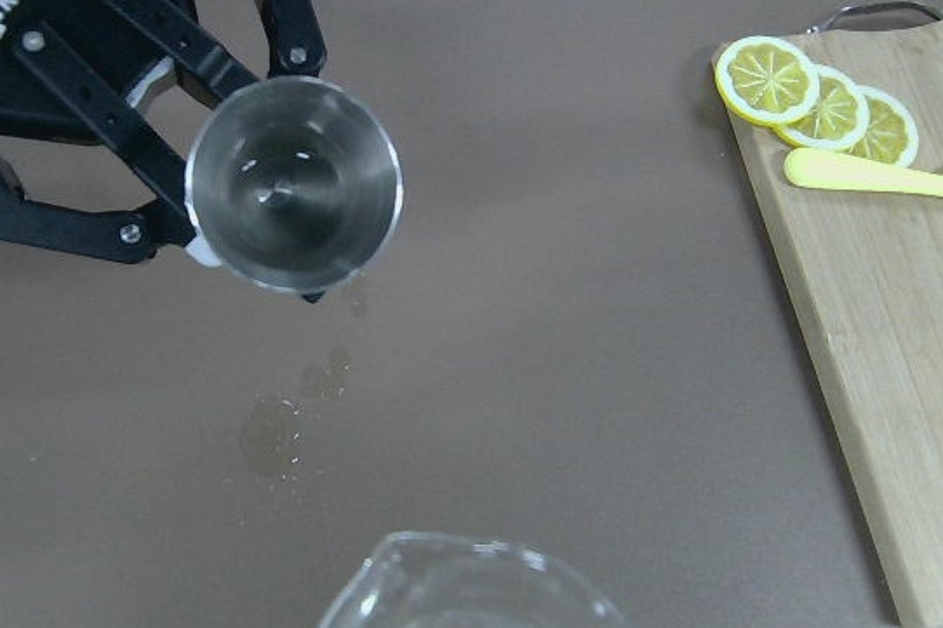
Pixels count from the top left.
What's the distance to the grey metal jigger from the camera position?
Roughly 0.203 m from the viewpoint.
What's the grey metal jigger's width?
Just about 0.047 m.
